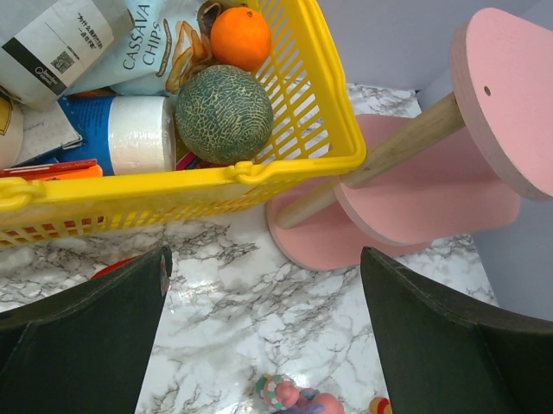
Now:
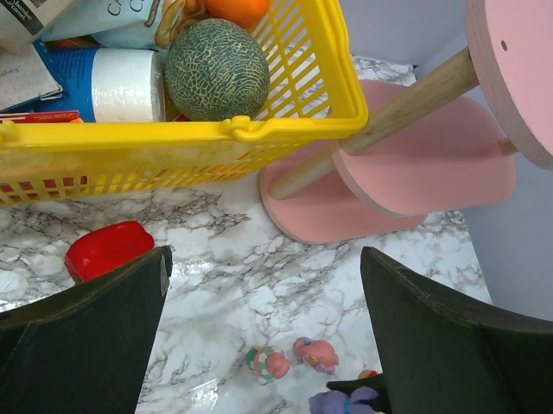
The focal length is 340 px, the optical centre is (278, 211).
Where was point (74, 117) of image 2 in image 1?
[92, 164]
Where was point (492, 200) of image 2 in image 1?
[496, 224]
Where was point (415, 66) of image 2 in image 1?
[417, 91]
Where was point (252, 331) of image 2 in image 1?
[262, 359]
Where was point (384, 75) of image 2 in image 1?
[387, 101]
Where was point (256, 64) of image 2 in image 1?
[259, 105]
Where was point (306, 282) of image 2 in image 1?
[314, 309]
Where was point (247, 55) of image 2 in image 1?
[251, 98]
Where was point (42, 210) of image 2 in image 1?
[62, 246]
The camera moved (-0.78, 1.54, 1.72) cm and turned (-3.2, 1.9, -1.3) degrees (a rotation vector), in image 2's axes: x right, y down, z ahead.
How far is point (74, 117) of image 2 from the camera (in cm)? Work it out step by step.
In image 1: (92, 164)
Lens distortion: small
Corrected for the turn = (92, 164) rotated by (3.2, -1.9, 1.3) degrees = (77, 139)
Parallax in y = 139 - 117 = 22 px
Pixels from centre = 139 - 211 = -72 px
Depth = (focal length * move down - pixels from centre * move ahead) / parallax = (340 * 1.54 - (-72) * 1.72) / 22 = (523.6 - (-123.84)) / 22 = 647.44 / 22 = 29.4 cm
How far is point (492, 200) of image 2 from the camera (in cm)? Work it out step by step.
In image 1: (496, 224)
Lens distortion: small
Corrected for the turn = (496, 224) rotated by (3.2, -1.9, 1.3) degrees = (480, 210)
Parallax in x = 480 - 492 = -12 px
Pixels from centre = 480 - 278 = 202 px
Depth = (focal length * move right - pixels from centre * move ahead) / parallax = (340 * (-0.78) - 202 * 1.72) / (-12) = (-265.2 - 347.44) / (-12) = -612.64 / (-12) = 51.1 cm
